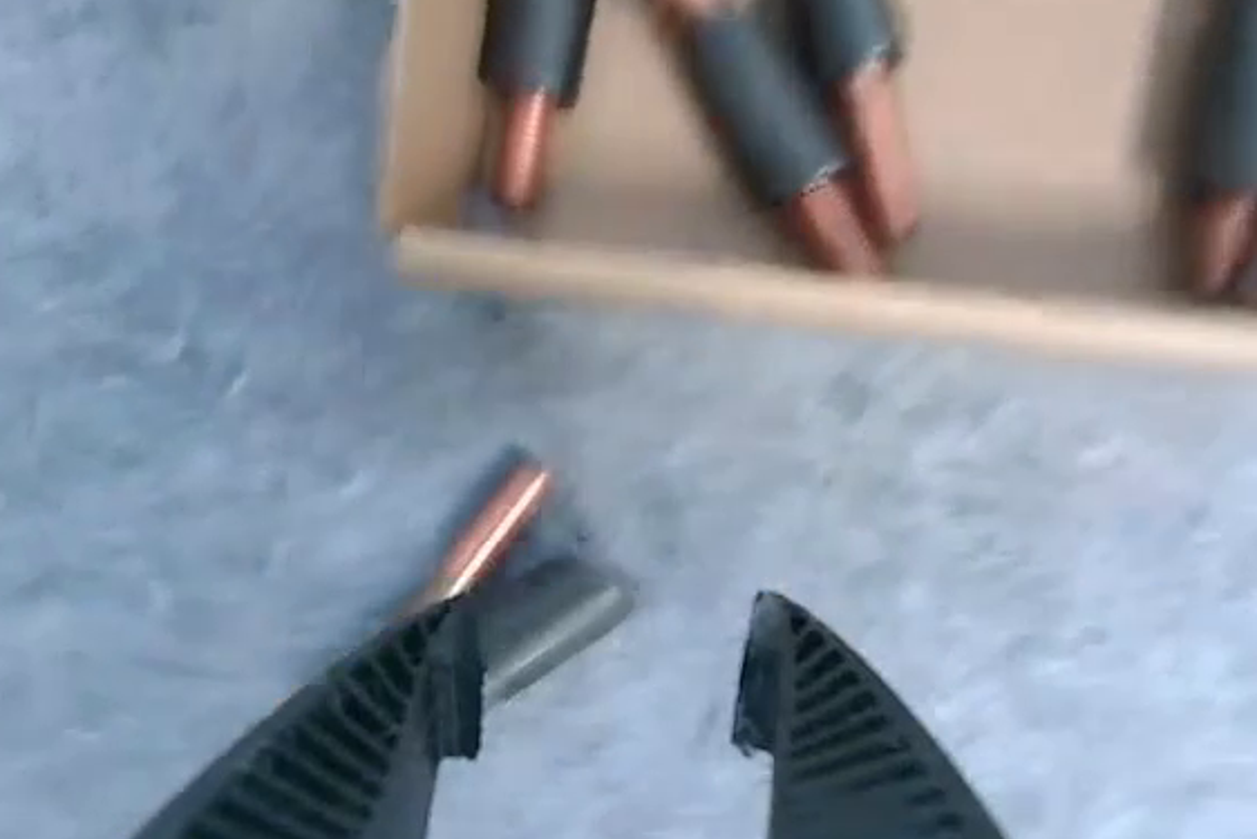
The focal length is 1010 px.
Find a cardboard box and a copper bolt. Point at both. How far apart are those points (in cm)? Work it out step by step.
Cardboard box: pixel (1050, 10), depth ~ 18.3 cm
Copper bolt: pixel (871, 108), depth ~ 17.7 cm
Difference in the image plane ~ 3.9 cm
Depth difference = 18.3 - 17.7 = 0.6 cm
Total distance = sqrt(difference in the image plane**2 + depth difference**2) = sqrt(3.9**2 + 0.6**2) = 3.9 cm
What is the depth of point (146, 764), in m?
0.209
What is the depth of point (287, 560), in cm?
20.5
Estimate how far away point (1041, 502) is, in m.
0.188
